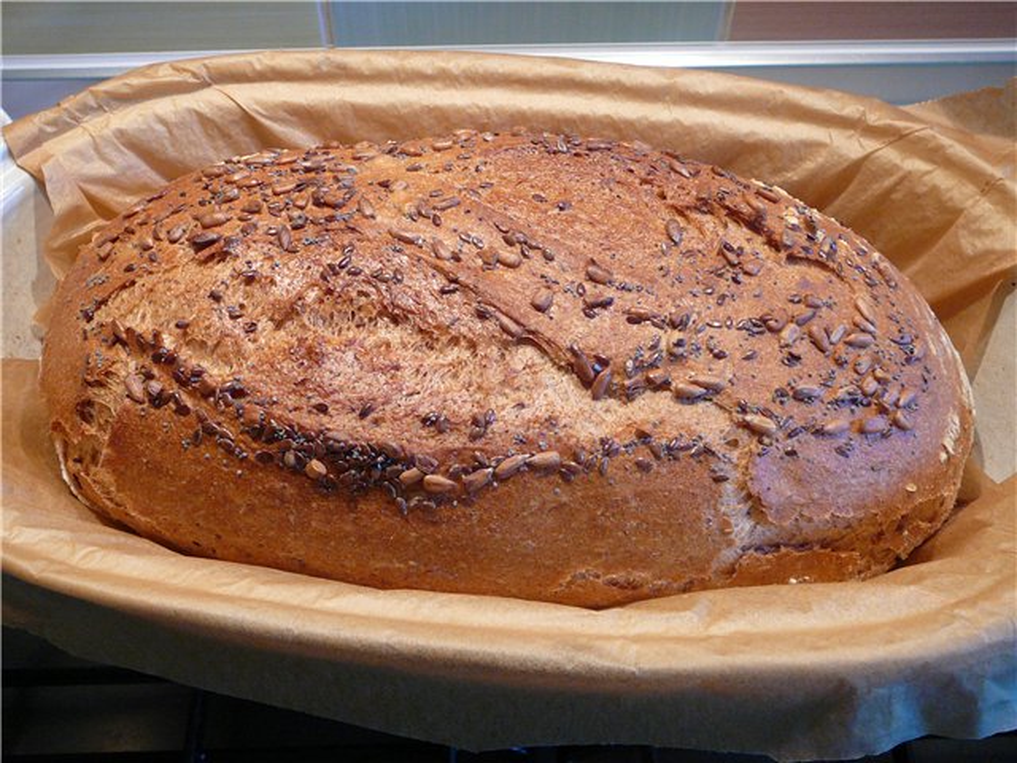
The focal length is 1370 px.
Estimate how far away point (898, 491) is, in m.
0.451
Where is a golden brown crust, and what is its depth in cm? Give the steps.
Location: (507, 372)
Edges: (50, 340), (965, 404)
Span in pixels = √((965 - 50)² + (404 - 340)²) = 917 px
Actual span ≈ 30.0 cm
Depth = focal length · actual span / span in pixels = 1370 · 30.0 / 917 = 44.8 cm
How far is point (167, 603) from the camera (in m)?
0.404
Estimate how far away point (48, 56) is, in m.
0.556
